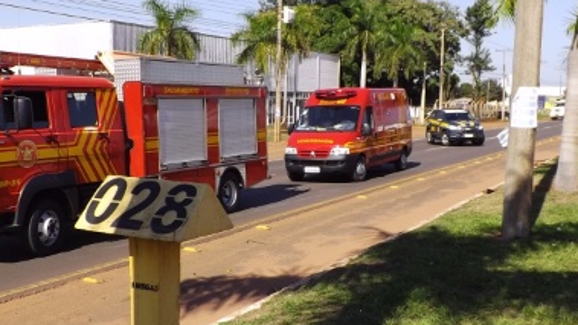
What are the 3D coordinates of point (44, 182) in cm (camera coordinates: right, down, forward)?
(-314, 25, 938)

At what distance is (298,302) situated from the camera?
22.3 feet

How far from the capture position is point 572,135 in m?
14.8

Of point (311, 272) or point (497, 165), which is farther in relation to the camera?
point (497, 165)

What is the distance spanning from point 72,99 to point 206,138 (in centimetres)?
325

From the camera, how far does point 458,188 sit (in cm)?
1756

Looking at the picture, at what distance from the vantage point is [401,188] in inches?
697

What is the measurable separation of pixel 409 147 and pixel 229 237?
13.0 metres

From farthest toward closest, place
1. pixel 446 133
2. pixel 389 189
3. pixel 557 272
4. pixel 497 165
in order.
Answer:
pixel 446 133
pixel 497 165
pixel 389 189
pixel 557 272

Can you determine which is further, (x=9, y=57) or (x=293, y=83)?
(x=293, y=83)

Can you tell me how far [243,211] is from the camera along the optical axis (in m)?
13.9

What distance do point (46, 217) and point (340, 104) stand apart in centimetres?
1097

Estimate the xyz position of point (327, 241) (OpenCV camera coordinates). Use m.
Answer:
(0.54, 1.13, 10.67)

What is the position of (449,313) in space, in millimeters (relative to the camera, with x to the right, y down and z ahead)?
(1353, 1283, 6417)

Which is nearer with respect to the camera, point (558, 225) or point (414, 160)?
point (558, 225)

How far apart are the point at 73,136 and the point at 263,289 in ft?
12.2

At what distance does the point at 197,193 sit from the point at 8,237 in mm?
8510

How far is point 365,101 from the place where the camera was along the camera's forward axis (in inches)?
758

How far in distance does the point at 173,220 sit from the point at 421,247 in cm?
644

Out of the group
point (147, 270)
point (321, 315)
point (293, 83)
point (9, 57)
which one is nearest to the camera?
point (147, 270)

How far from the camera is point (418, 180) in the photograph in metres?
19.5

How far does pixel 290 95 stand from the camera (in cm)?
5107

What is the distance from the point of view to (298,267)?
29.5 feet
